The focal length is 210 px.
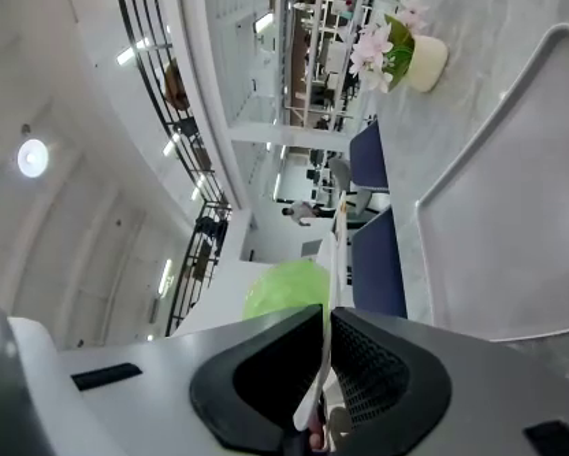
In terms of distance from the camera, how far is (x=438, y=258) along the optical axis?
308 mm

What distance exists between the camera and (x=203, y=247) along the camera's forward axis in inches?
204.22

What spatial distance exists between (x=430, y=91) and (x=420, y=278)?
44.0 cm

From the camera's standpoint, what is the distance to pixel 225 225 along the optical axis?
5.394m

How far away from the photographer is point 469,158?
0.224 metres

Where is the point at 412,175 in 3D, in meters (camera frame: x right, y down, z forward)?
(0.318, -0.128, 0.442)

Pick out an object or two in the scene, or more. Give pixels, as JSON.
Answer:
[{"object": "green vegetable", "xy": [285, 289]}]

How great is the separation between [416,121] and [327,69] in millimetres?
2236

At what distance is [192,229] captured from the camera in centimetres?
747.9

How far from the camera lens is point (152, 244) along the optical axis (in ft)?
21.483

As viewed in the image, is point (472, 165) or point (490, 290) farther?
point (472, 165)

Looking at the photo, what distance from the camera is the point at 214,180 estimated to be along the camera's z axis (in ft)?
15.825

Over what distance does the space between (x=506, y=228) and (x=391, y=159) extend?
474 mm

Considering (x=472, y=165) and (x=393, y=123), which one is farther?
(x=393, y=123)

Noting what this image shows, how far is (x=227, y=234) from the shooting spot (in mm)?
4922

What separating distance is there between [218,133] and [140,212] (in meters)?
4.525

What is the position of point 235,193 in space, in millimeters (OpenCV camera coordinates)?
(-1122, -765, 4722)

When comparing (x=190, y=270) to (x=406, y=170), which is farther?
(x=190, y=270)
